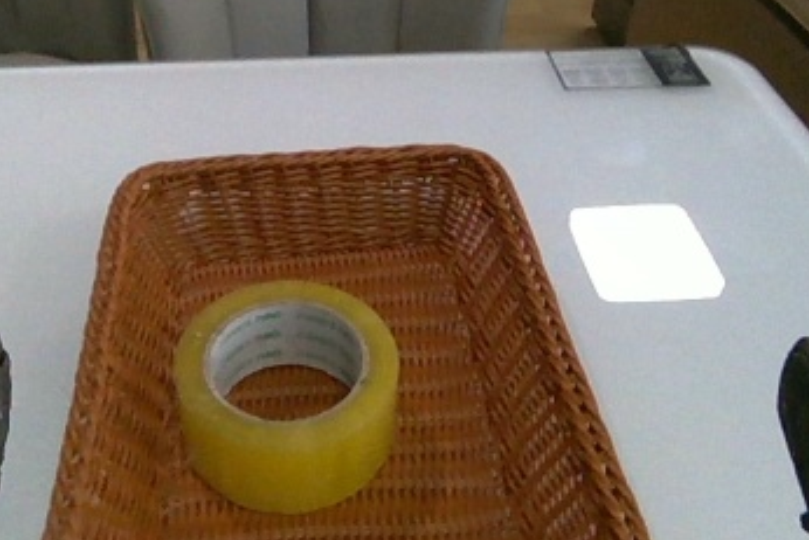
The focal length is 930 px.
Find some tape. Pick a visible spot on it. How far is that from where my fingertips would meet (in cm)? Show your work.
Where the fingertips would meet: at (390, 361), depth ≈ 10.0 cm
Tape: at (309, 464), depth ≈ 42.9 cm
Ahead = object depth - fingertip depth = 42.9 - 10.0 = 32.9 cm
Right of the fingertips ≈ -1.1 cm
Down from the fingertips ≈ 12.1 cm
Total distance = √(ahead² + right² + down²) = √(32.9² + (-1.1)² + 12.1²) = 35.1 cm
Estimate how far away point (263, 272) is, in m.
0.598
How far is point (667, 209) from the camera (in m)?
0.679
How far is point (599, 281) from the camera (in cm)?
60.9
